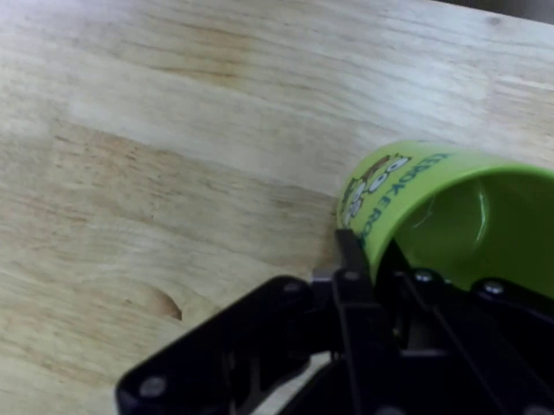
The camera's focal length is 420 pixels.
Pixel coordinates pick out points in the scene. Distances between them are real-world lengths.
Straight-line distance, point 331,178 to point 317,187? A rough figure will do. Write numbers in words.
One centimetre
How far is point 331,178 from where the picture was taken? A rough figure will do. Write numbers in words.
Twenty-seven centimetres
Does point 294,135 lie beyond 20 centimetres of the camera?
Yes
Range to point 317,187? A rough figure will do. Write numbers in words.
Twenty-seven centimetres
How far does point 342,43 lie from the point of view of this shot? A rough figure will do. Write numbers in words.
Twenty-seven centimetres
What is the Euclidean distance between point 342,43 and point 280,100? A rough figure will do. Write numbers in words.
Five centimetres
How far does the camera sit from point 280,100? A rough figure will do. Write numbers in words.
Twenty-eight centimetres
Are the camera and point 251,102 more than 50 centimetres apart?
No
